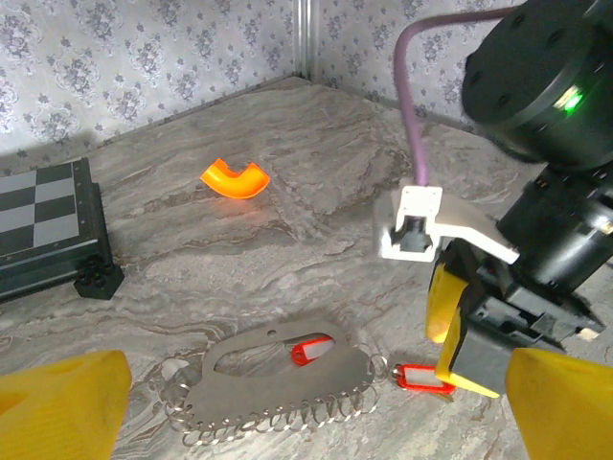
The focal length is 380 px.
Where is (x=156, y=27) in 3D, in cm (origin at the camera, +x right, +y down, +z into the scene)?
(-25.6, -33.6, 61.6)

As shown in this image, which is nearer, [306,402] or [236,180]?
[306,402]

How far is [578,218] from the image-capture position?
0.593 feet

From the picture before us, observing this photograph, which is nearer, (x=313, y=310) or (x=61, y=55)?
(x=313, y=310)

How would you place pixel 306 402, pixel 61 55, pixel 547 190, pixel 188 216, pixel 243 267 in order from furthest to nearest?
pixel 61 55 > pixel 188 216 > pixel 243 267 > pixel 306 402 > pixel 547 190

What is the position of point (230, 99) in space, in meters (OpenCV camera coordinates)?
(-0.170, -0.277, 0.790)

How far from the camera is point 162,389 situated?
0.980ft

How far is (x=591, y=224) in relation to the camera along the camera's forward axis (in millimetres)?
178

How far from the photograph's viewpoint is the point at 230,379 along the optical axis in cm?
30.6

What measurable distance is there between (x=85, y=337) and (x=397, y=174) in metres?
0.422

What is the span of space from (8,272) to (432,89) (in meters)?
0.723

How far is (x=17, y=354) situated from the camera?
32.1 cm

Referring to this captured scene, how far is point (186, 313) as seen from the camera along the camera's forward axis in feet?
1.162

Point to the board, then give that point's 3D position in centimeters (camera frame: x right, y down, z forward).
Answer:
[38,230], at (-28.0, 0.0, 38.1)

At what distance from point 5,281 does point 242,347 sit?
23.6cm

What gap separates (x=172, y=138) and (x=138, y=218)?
0.211m

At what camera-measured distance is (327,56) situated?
2.831ft

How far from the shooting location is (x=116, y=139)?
643 mm
